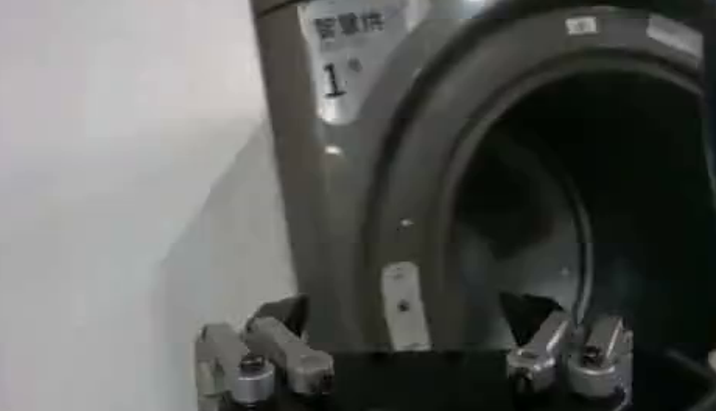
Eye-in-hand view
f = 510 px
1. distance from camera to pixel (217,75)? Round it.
It's 108 cm away.
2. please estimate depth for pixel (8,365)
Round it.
It's about 95 cm away.
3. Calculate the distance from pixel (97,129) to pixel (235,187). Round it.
Roughly 29 cm.
